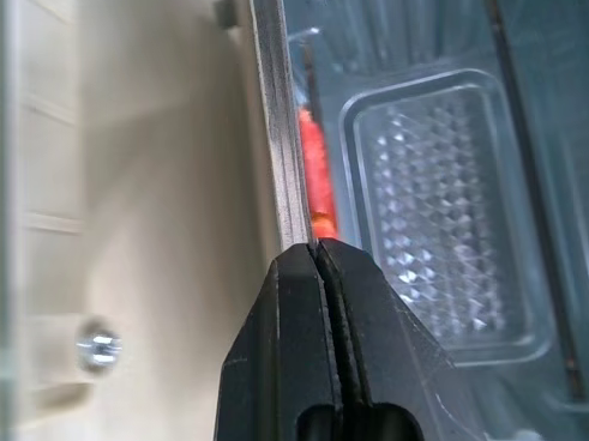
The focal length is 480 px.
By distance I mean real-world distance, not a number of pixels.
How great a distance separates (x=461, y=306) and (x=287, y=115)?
311 millimetres

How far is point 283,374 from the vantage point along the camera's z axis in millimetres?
60

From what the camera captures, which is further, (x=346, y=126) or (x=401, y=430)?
(x=346, y=126)

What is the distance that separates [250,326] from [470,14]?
0.357 m

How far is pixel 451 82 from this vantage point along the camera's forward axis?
15.13 inches

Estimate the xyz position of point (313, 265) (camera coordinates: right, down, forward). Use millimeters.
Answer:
(3, 8, 82)

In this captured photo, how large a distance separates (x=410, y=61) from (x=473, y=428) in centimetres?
38.5

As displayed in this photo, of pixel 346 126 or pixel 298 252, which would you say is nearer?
pixel 298 252

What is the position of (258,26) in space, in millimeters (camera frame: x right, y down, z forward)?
(-8, -40, 97)

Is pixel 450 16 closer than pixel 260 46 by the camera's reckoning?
No

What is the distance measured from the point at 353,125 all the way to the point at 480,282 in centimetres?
16.7

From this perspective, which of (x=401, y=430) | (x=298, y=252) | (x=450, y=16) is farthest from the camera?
(x=450, y=16)

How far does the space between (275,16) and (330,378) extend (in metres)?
0.073

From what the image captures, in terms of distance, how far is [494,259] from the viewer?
0.370 meters

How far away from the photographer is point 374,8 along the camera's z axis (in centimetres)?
34.9

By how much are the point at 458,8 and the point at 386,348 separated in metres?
0.352

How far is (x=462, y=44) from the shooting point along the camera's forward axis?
1.252 feet

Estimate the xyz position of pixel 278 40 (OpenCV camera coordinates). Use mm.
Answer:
(-3, -37, 98)

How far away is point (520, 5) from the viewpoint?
329 mm

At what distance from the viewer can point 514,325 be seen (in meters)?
0.366

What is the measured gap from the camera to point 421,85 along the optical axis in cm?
39.6

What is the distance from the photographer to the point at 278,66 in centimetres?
9.7

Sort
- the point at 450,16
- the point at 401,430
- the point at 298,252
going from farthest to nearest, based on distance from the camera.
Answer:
the point at 450,16
the point at 298,252
the point at 401,430
